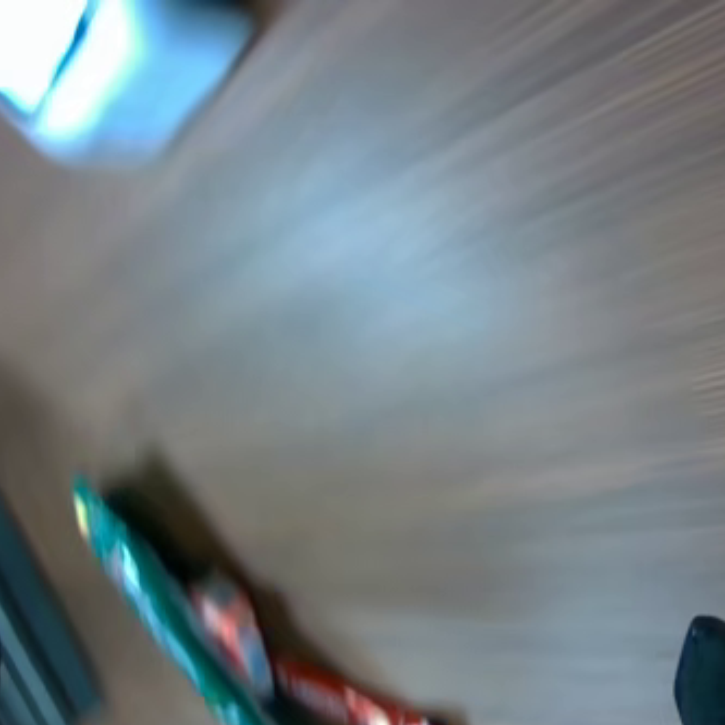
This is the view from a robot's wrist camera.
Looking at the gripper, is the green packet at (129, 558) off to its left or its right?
left
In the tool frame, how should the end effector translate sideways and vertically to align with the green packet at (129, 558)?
136 millimeters left, then 217 millimeters down
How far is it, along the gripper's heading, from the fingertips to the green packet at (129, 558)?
around 296 millimeters
